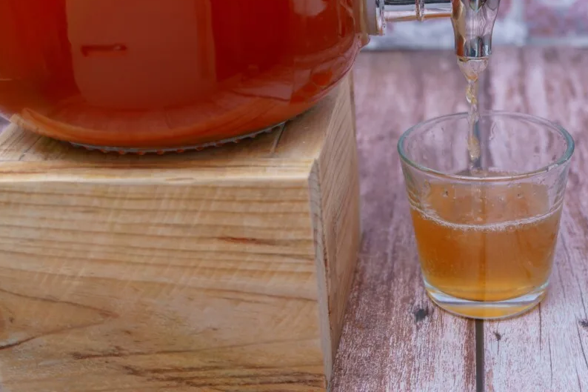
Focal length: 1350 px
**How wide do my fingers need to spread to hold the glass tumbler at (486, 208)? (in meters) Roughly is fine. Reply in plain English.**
Approximately 0.09 meters.

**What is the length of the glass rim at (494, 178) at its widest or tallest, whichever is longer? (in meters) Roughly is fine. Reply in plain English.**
It measures roughly 0.08 meters.

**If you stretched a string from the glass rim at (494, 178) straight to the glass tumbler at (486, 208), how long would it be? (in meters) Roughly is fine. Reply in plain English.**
0.02 meters or so.

